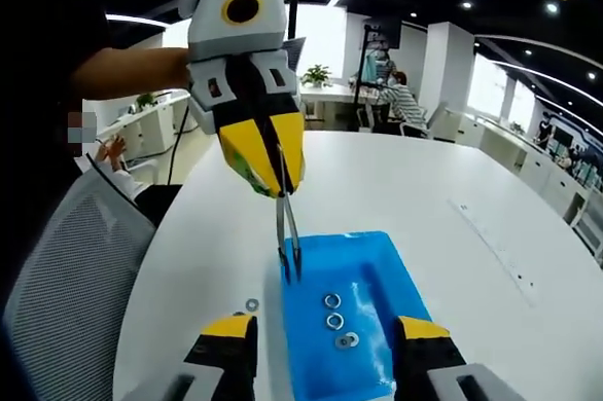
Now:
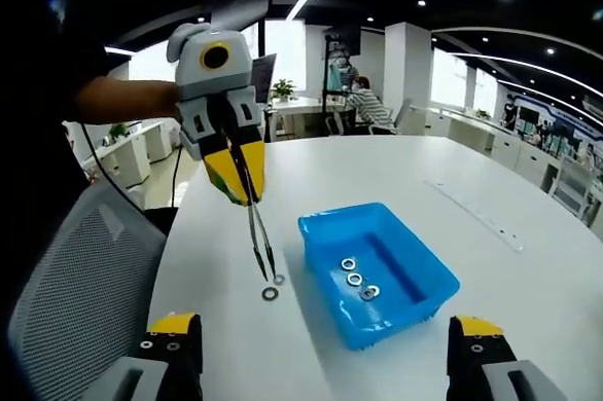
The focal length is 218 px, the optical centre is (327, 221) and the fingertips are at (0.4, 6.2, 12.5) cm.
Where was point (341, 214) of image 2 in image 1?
[338, 240]
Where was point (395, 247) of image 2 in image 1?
[390, 288]
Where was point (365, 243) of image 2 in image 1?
[360, 276]
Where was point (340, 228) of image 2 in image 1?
[334, 255]
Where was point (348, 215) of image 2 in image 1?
[346, 242]
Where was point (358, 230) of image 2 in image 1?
[355, 259]
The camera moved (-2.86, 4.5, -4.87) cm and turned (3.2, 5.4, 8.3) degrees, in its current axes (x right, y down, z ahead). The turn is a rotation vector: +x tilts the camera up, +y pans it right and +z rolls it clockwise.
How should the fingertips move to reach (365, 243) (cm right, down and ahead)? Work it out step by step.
In image 1: (360, 276)
Lens distortion: small
With the camera's turn undone = (360, 276) rotated by (-3.2, -5.4, -8.3) degrees = (348, 284)
Shift in y = 284 - 243 = 41 px
Pixels from centre = 284 - 221 = 63 px
Depth = (focal length * move down - pixels from centre * move ahead) / shift = (218 * 4.5 - 63 * (-4.87)) / 41 = (981 - (-306.81)) / 41 = 1287.81 / 41 = 31.4 cm
Right of the camera = (x - centre x) * depth / focal length = (365 - 327) * 31.4 / 218 = 5.5 cm
Down from the camera = (y - centre y) * depth / focal length = (243 - 221) * 31.4 / 218 = 3.2 cm
From the fingertips = (right, down, depth) - fingertips = (5.5, 3.2, 31.4) - (0.4, 6.2, 12.5) = (5.1, -3.0, 18.9) cm
Between the fingers? no
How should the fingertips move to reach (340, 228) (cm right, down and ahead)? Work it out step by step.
In image 1: (334, 255)
Lens distortion: small
With the camera's turn undone = (334, 255) rotated by (-3.2, -5.4, -8.3) degrees = (319, 268)
Shift in y = 268 - 228 = 40 px
Pixels from centre = 268 - 221 = 47 px
Depth = (focal length * move down - pixels from centre * move ahead) / shift = (218 * 4.5 - 47 * (-4.87)) / 40 = (981 - (-228.89)) / 40 = 1209.89 / 40 = 30.2 cm
Right of the camera = (x - centre x) * depth / focal length = (340 - 327) * 30.2 / 218 = 1.8 cm
Down from the camera = (y - centre y) * depth / focal length = (228 - 221) * 30.2 / 218 = 1.0 cm
From the fingertips = (right, down, depth) - fingertips = (1.8, 1.0, 30.2) - (0.4, 6.2, 12.5) = (1.4, -5.2, 17.7) cm
Between the fingers? no
